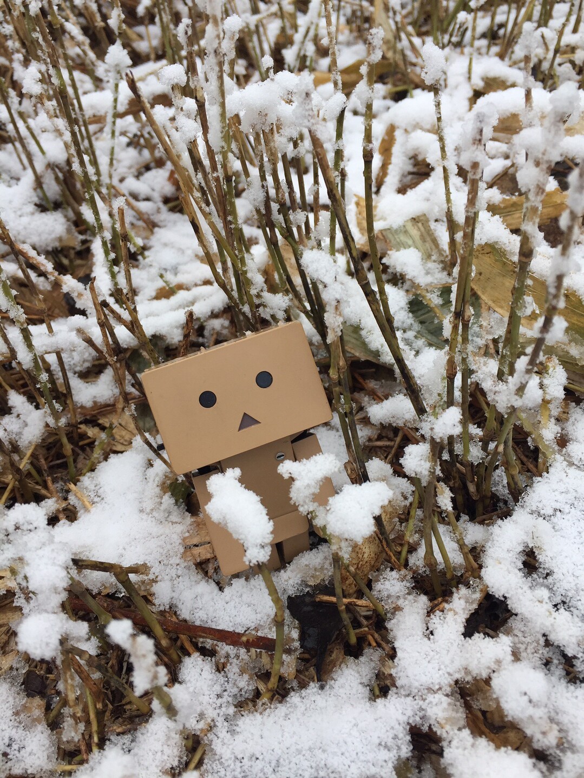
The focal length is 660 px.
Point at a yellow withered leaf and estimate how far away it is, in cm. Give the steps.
Position in the image: (516, 208)
Endpoints: (490, 212), (565, 202)
Size in the image = √((565 − 490)² + (212 − 202)²) = 76 px
Real size ≈ 3.5 cm
Distance from the camera = focal length × real size ÷ size in the image = 660 × 3.5 ÷ 76 = 30.4 cm
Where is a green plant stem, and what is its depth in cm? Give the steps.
Position in the image: (366, 283)
Endpoints: (310, 133), (422, 416)
Size in the image = √((422 − 310)² + (416 − 133)²) = 304 px
Real size ≈ 9.5 cm
Distance from the camera = focal length × real size ÷ size in the image = 660 × 9.5 ÷ 304 = 20.6 cm
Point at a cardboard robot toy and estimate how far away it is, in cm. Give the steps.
Position in the image: (244, 427)
Endpoints: (230, 341), (270, 567)
Size in the image = √((270 − 230)² + (567 − 341)²) = 230 px
Real size ≈ 7.7 cm
Distance from the camera = focal length × real size ÷ size in the image = 660 × 7.7 ÷ 230 = 22.1 cm
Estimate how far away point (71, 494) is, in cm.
27.5
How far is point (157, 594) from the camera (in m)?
0.244
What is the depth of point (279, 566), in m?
0.250
